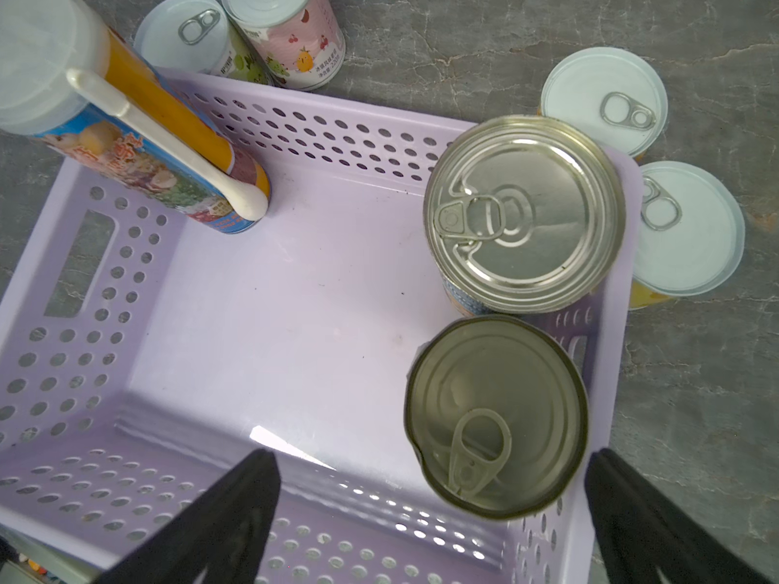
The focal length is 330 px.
What is the lateral distance, with direction, from the gripper tips to the dull-topped can near (291, 31) in mm?
Answer:
Left 105 millimetres
What is the lateral distance, with direction, from the gripper tips to the pale-lidded tin near (525, 197) in mm?
Answer:
Right 41 millimetres
What is the lateral distance, with direction, from the gripper tips to the basket near (230, 343) in mm?
Answer:
Left 158 millimetres
gripper pushed 370 millimetres where it points... still short of the basket near (230, 343)? Reply YES or NO.
Answer:
NO
How much does the wrist need to advance for the fingertips to be even with the pale-lidded tin near (525, 197) in mm?
Answer:
81 millimetres
